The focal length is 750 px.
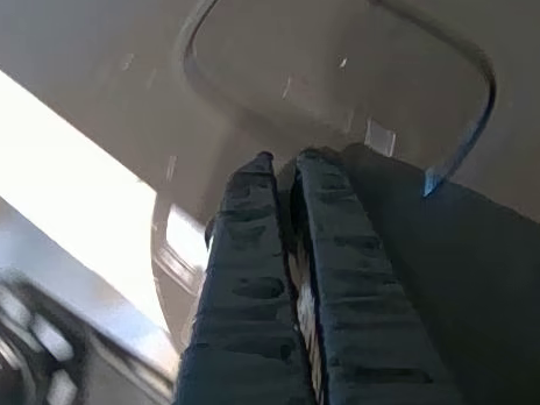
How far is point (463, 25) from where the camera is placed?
15.7cm

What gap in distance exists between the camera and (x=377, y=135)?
15.9 centimetres

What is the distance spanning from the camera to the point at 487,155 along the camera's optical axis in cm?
15.2

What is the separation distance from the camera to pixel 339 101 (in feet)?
0.54

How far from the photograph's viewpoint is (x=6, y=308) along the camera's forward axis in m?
0.57

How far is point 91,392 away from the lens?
21.42 inches

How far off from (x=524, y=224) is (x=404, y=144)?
2.8 cm

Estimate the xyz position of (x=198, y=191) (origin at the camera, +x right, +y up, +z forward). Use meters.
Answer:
(-0.016, 0.002, 0.167)

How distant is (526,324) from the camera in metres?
0.14

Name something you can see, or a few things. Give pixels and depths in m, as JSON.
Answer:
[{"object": "oblong button", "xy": [339, 61], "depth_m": 0.164}]

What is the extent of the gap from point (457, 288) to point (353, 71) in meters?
0.05

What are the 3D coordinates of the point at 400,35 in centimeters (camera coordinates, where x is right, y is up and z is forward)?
(2.7, 3.5, 16.1)

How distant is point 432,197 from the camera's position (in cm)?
15.3
